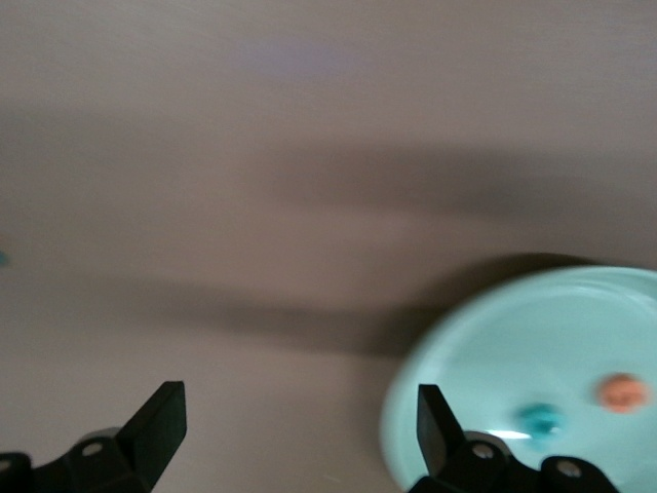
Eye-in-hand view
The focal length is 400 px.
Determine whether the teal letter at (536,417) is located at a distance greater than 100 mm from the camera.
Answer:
Yes.
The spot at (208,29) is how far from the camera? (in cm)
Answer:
Looks like 17.7 cm.
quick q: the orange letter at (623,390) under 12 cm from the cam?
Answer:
No.
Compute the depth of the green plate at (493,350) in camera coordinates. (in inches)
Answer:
It's 9.0 in away.
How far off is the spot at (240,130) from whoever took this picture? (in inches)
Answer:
The spot at (240,130) sits about 7.6 in away.
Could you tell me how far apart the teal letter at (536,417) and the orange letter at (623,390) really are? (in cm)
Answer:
5.4 cm
